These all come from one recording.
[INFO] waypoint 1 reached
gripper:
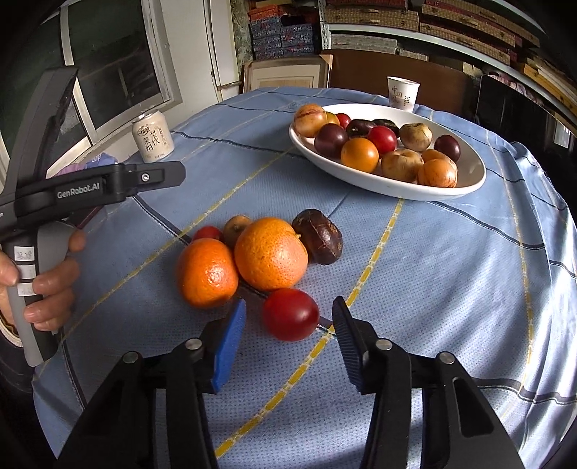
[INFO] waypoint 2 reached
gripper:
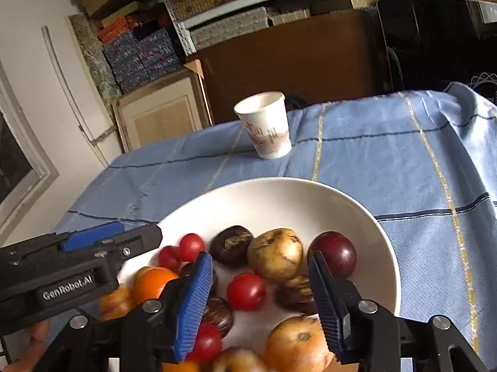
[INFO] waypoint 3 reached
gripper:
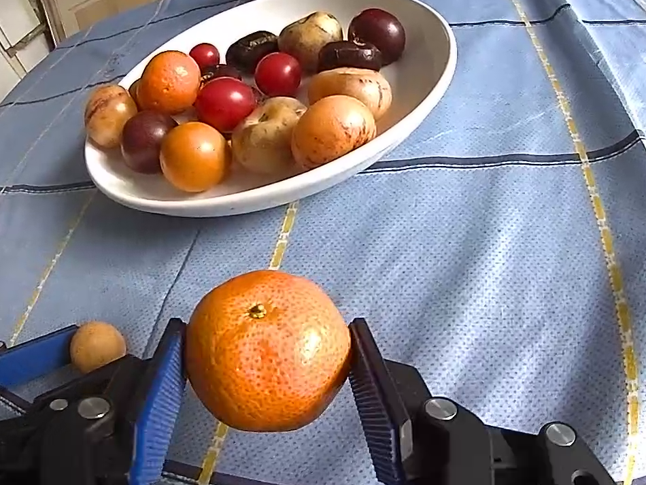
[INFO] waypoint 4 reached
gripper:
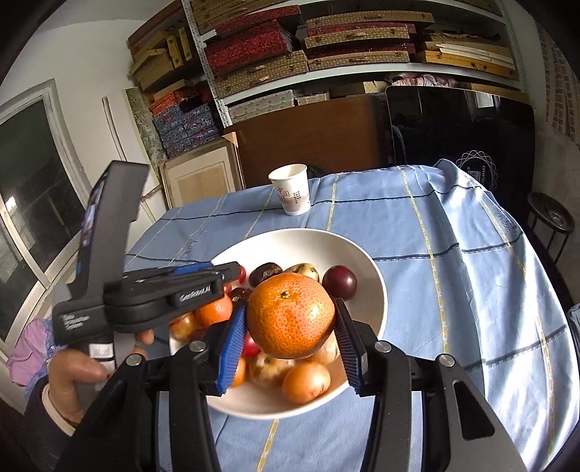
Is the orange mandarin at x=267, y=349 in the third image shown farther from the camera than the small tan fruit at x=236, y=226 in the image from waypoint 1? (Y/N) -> N
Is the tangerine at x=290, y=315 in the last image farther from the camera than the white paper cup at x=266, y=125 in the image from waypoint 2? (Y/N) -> N
